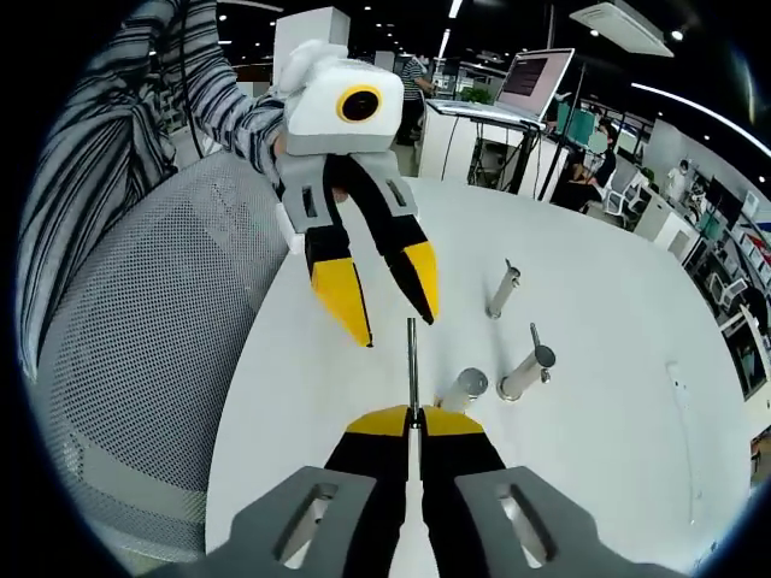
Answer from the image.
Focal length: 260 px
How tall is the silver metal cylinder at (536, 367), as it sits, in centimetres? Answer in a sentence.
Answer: The silver metal cylinder at (536, 367) rises 6.5 cm from the work surface.
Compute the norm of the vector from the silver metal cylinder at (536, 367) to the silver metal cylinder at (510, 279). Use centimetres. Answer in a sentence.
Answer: As the crow flies, the silver metal cylinder at (536, 367) to the silver metal cylinder at (510, 279) is 9.1 cm.
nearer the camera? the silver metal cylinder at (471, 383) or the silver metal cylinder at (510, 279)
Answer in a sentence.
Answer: Of the silver metal cylinder at (471, 383) and the silver metal cylinder at (510, 279), the lower depth value goes to the silver metal cylinder at (471, 383).
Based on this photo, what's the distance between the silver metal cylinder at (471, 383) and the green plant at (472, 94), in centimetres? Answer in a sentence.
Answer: The direct distance between the silver metal cylinder at (471, 383) and the green plant at (472, 94) works out to 346.4 cm.
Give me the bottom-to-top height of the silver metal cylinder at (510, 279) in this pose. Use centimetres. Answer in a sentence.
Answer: The silver metal cylinder at (510, 279) stands 6.3 cm high.
